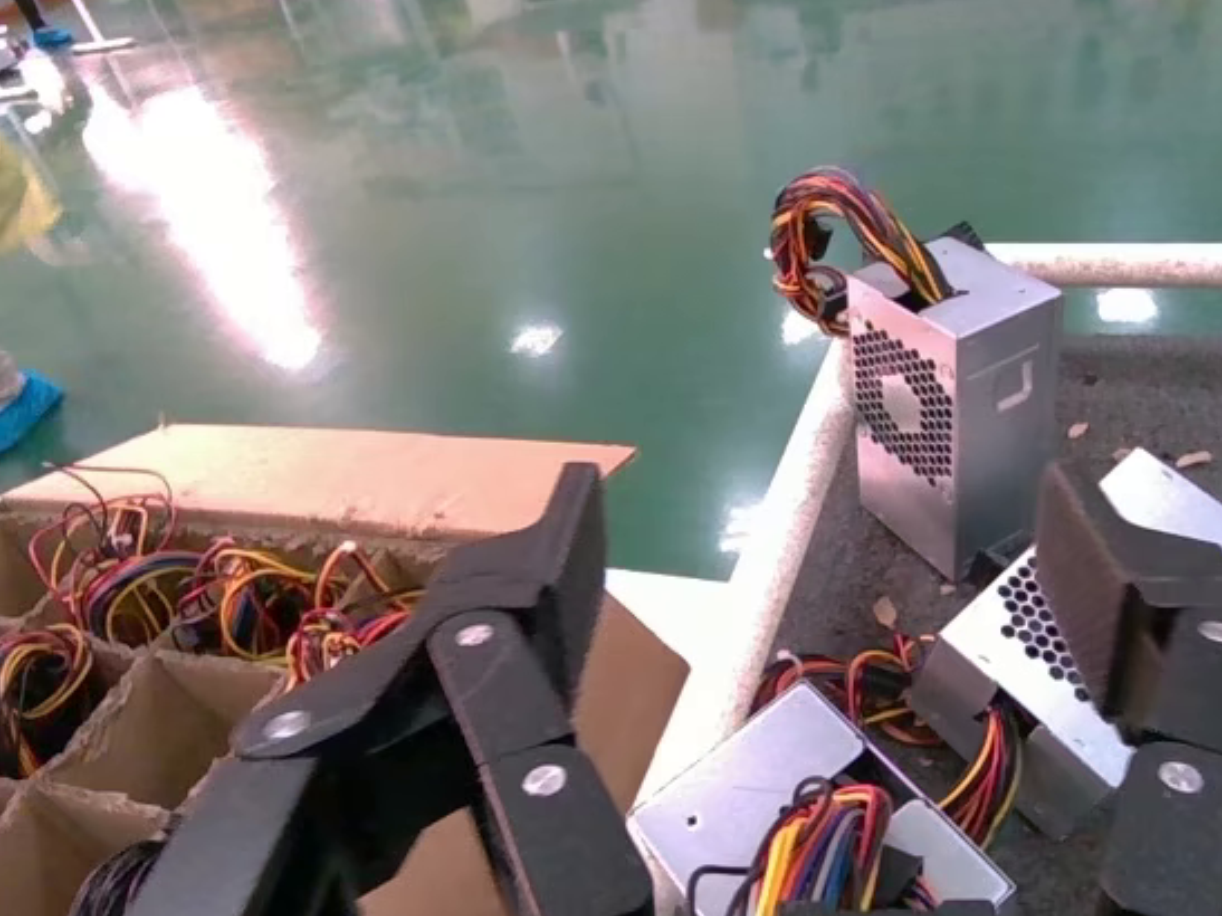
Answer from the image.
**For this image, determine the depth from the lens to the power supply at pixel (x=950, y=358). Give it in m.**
From the viewpoint of this photo, the power supply at pixel (x=950, y=358) is 0.454m away.

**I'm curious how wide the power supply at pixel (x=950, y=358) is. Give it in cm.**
The breadth of the power supply at pixel (x=950, y=358) is about 10.3cm.

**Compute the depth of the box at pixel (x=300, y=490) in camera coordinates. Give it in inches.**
The estimated depth of the box at pixel (x=300, y=490) from the camera is 23.0in.

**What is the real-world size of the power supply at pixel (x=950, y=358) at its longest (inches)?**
From one end to the other, the power supply at pixel (x=950, y=358) is roughly 7.2in.

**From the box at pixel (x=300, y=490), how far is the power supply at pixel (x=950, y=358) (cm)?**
The Euclidean distance from the box at pixel (x=300, y=490) to the power supply at pixel (x=950, y=358) measures 39.3cm.

